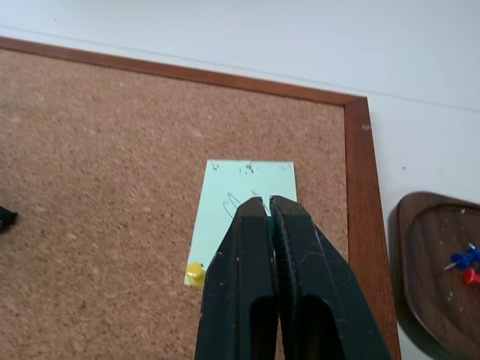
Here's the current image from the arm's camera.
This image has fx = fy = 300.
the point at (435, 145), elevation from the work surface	0 cm.
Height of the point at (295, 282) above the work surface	8 cm.
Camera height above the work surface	14 cm.
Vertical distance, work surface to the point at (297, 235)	8 cm.
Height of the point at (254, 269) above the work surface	8 cm.
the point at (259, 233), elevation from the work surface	7 cm.
